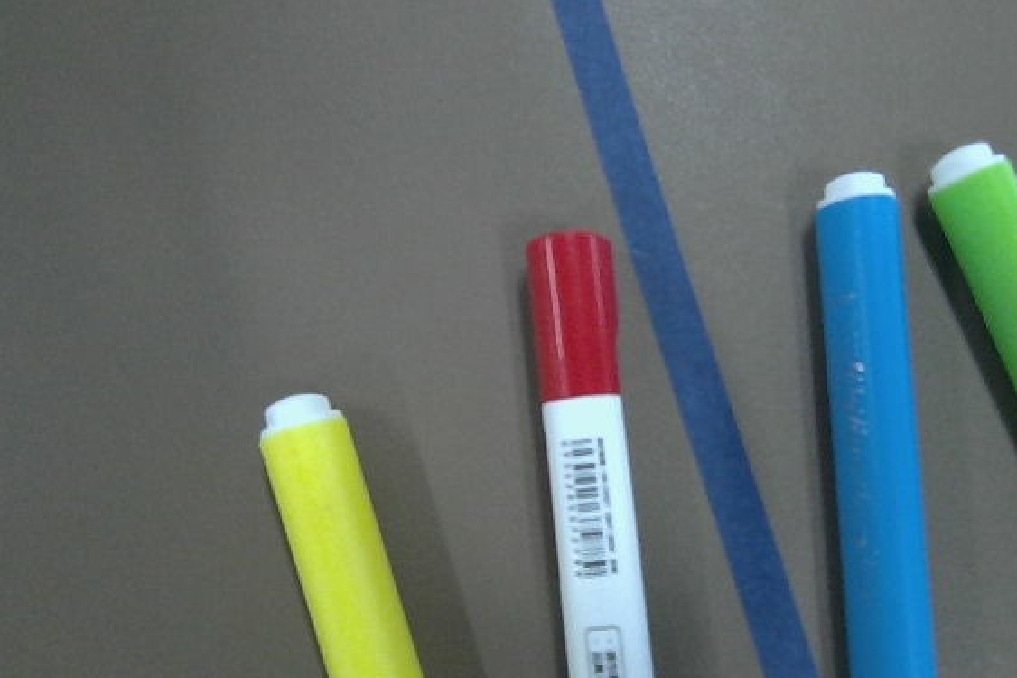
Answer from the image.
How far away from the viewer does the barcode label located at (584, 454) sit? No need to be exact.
Roughly 150 millimeters.

